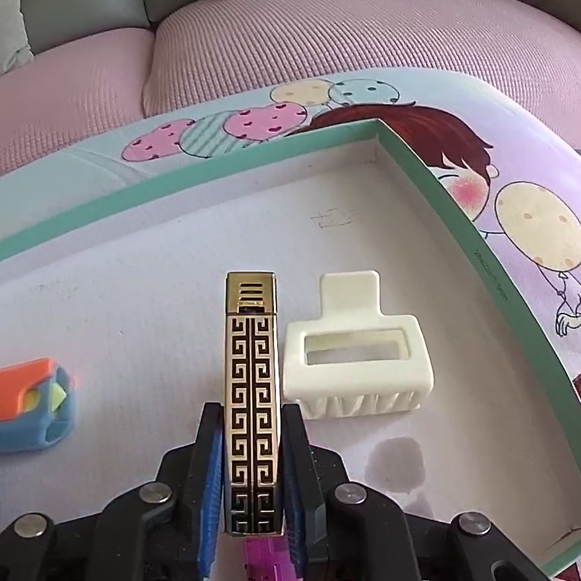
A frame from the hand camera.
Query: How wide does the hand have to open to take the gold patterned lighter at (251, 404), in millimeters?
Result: 15 millimeters.
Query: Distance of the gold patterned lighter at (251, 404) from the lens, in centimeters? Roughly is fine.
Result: 11 centimeters.
